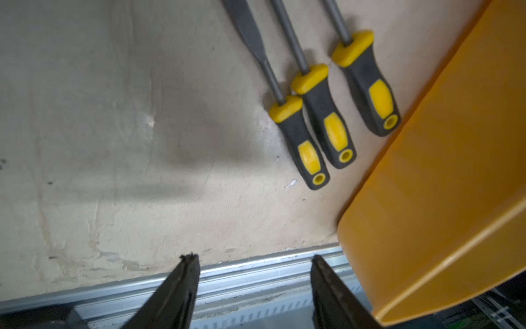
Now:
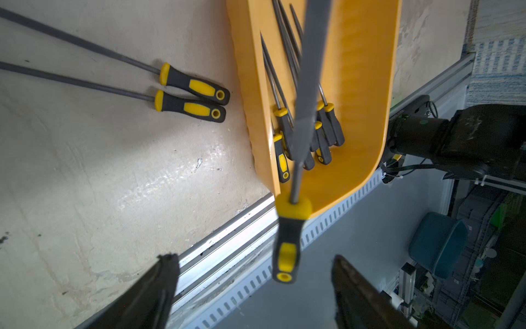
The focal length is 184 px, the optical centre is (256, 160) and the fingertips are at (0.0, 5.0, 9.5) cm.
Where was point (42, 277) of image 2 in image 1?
[31, 231]
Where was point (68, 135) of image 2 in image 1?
[160, 62]
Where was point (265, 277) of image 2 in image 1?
[265, 314]
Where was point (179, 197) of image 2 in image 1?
[243, 211]
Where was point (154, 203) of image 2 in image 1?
[212, 206]
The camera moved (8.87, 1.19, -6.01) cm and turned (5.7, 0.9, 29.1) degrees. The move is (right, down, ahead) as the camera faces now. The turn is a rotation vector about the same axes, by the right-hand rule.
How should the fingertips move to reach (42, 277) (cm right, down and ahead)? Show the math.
Match in image 1: (31, 231)
Lens distortion: small
Without the rotation = (31, 231) rotated by (-5.7, -0.9, -29.1) degrees = (80, 367)
Shift in y = 367 - 277 = 90 px
Pixels from centre = 367 - 160 = 207 px
Depth = (focal length · move down - pixels from centre · move ahead) / shift = (184 · 1.19 - 207 · (-6.01)) / 90 = (218.96 - (-1244.07)) / 90 = 1463.03 / 90 = 16.3 cm
Right of the camera ≈ -19.0 cm
Down from the camera ≈ 9.8 cm
From the fingertips = (right, down, depth) - fingertips = (-19.0, 9.8, 16.3) - (0.0, 5.0, 9.5) = (-19.0, 4.8, 6.8) cm
Between the fingers? no
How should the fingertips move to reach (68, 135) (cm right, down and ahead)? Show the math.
Match in image 1: (160, 62)
Lens distortion: small
Without the rotation = (160, 62) rotated by (-5.7, -0.9, -29.1) degrees = (129, 140)
Shift in x = 129 - 68 = 61 px
Pixels from centre = 129 - 256 = -127 px
Depth = (focal length · move right - pixels from centre · move ahead) / shift = (184 · 8.87 - (-127) · (-6.01)) / 61 = (1632.08 - 763.27) / 61 = 868.81 / 61 = 14.2 cm
Right of the camera = (x - centre x) · depth / focal length = (68 - 256) · 14.2 / 184 = -14.5 cm
Down from the camera = (y - centre y) · depth / focal length = (135 - 160) · 14.2 / 184 = -1.9 cm
From the fingertips = (right, down, depth) - fingertips = (-14.5, -1.9, 14.2) - (0.0, 5.0, 9.5) = (-14.5, -6.9, 4.7) cm
Between the fingers? no
